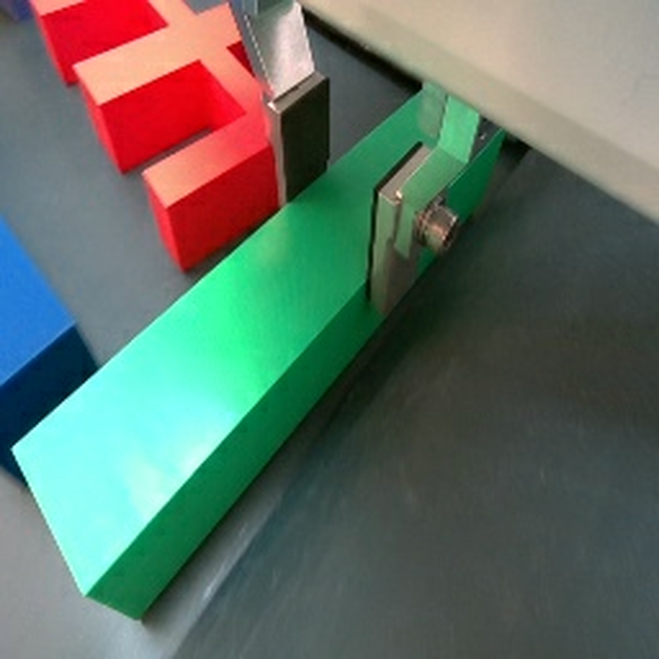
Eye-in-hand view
the blue block seen at x=32, y=323 depth value (mm): 124
farther one between pixel x=562, y=565 and pixel x=657, y=263: pixel x=657, y=263
pixel x=323, y=178 observed depth (mm): 160
camera depth of pixel x=369, y=408 (mm): 139
depth margin pixel x=335, y=426 over pixel x=343, y=554 (mm): 40
